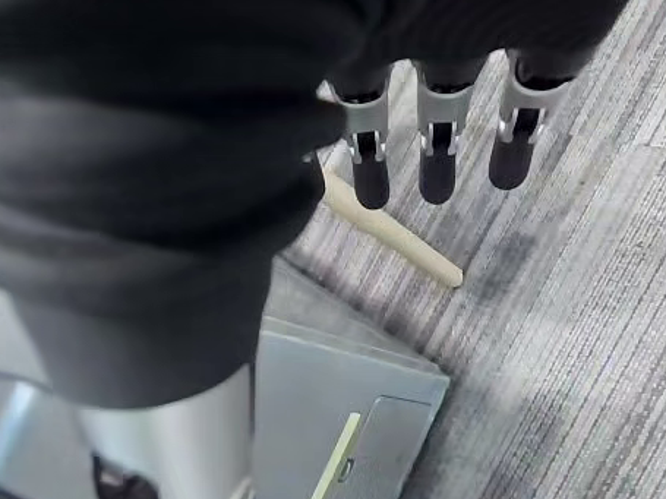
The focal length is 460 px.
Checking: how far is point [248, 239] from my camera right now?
Roughly 6.2 centimeters from the viewpoint.
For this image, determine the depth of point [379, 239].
About 44.3 centimeters.
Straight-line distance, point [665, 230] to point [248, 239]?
47.2 centimeters or so.
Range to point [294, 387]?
I'd say 32.7 centimeters.
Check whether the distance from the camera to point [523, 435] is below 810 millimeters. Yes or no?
yes
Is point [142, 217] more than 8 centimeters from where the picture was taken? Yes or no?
no
